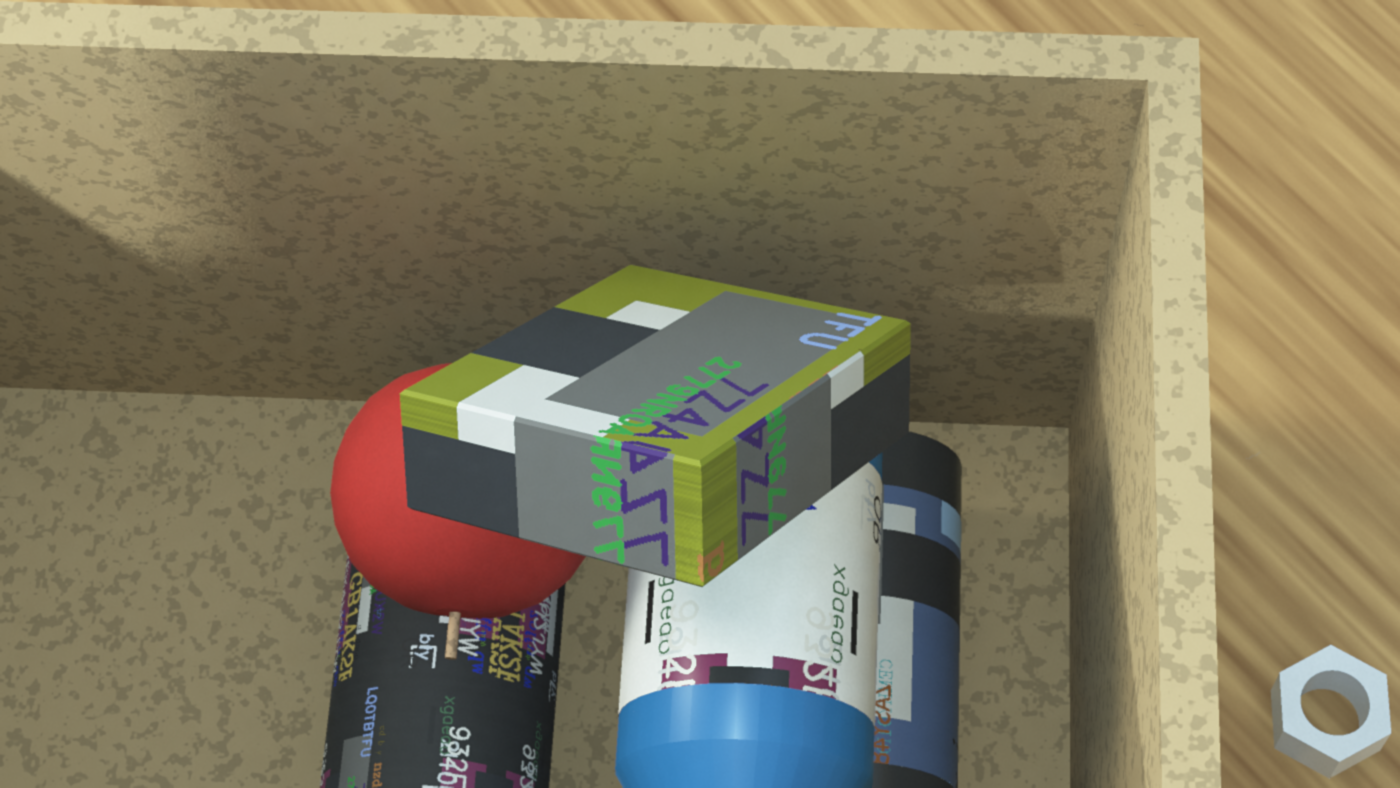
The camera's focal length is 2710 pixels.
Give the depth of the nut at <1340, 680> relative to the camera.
roughly 66.0 centimetres
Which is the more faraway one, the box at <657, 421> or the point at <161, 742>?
the point at <161, 742>
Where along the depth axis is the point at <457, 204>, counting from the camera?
roughly 60.8 centimetres
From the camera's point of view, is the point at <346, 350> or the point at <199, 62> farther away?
the point at <346, 350>
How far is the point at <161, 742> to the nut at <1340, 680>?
roughly 29.0 centimetres
